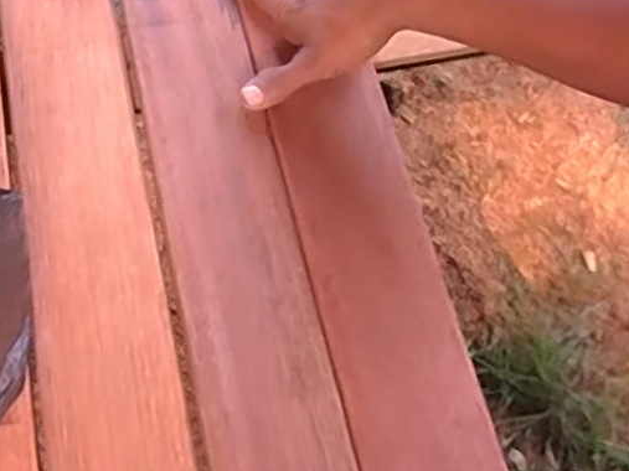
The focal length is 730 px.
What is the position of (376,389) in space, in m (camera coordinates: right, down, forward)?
(0.036, 0.096, 0.492)

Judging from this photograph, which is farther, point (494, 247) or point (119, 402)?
point (494, 247)

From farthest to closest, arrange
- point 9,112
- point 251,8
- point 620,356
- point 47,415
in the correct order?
point 620,356, point 251,8, point 9,112, point 47,415

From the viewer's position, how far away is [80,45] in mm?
518

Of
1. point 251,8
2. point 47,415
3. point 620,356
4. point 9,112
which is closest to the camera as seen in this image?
point 47,415

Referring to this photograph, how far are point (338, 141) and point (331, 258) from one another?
0.278 feet

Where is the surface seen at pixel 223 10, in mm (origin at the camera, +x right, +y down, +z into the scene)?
(-70, -175, 551)

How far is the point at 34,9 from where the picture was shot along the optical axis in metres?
0.520

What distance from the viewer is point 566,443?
1.313m

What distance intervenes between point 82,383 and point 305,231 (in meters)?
0.178

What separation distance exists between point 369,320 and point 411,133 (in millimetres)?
978

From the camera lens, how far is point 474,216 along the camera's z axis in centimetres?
139.6

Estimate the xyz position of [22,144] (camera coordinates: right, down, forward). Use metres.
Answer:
(-0.206, -0.063, 0.490)

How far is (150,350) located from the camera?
47.1 centimetres

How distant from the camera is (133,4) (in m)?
0.534

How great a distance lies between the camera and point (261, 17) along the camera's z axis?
1.786ft

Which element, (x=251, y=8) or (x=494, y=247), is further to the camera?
(x=494, y=247)

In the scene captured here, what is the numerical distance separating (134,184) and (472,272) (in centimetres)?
95.9

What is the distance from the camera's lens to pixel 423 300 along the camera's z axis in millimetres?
514

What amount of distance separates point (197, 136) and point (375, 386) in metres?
0.203

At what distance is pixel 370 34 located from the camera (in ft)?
1.586

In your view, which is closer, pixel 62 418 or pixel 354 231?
pixel 62 418

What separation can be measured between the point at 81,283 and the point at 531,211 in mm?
1081
